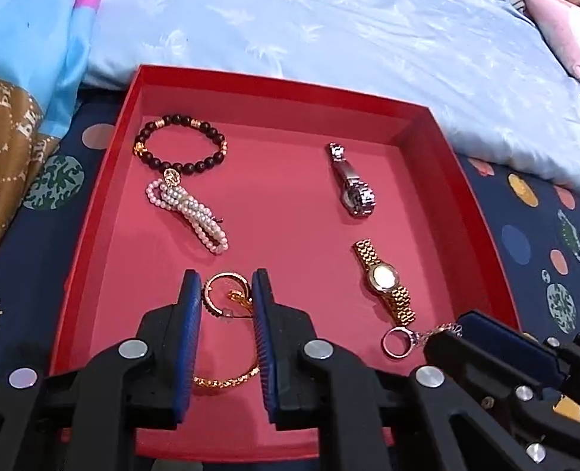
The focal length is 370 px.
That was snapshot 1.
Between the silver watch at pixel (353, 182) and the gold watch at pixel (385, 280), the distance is eight centimetres.
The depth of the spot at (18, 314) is sixteen centimetres.
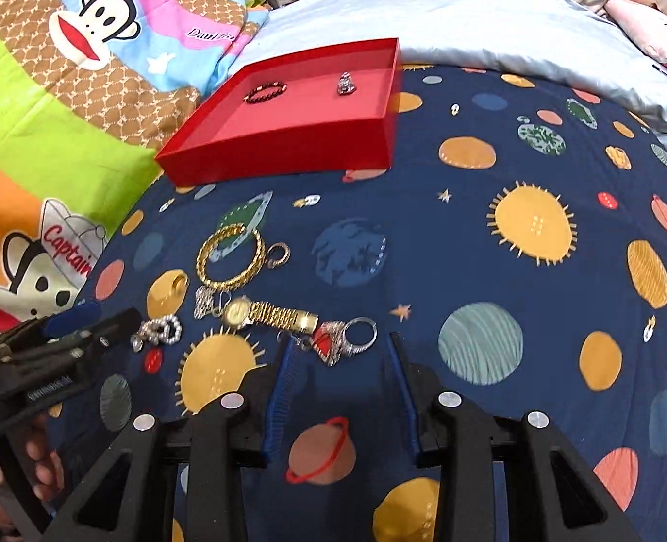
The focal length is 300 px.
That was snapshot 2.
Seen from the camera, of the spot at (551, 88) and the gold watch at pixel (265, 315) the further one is the spot at (551, 88).
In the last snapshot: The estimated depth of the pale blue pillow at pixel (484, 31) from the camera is thirty-two centimetres.
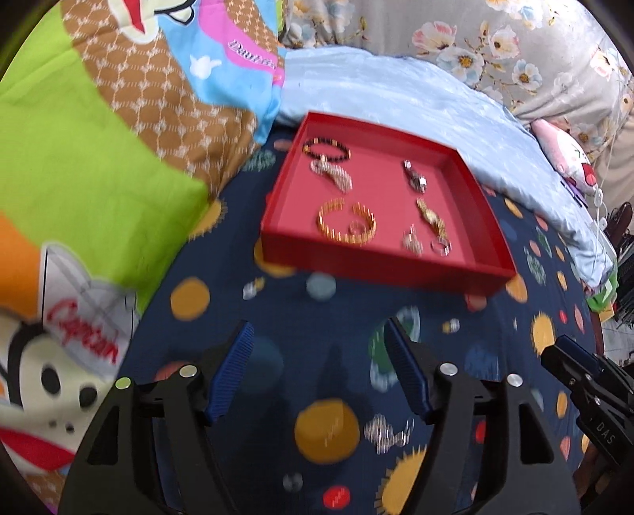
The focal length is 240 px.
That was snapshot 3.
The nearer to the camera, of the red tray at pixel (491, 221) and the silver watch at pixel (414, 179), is the red tray.
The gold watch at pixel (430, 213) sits twenty-seven centimetres from the camera.
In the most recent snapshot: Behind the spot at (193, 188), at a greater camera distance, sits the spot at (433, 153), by twelve centimetres.
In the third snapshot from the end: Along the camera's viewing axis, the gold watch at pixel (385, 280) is twenty-three centimetres out.
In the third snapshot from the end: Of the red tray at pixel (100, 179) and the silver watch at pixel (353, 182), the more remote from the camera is the silver watch.
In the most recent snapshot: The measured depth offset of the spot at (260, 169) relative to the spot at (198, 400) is twenty-three centimetres.
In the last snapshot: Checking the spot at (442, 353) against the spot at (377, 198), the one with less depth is the spot at (442, 353).
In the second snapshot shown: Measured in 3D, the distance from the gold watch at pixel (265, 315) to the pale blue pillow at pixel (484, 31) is fifty-two centimetres.
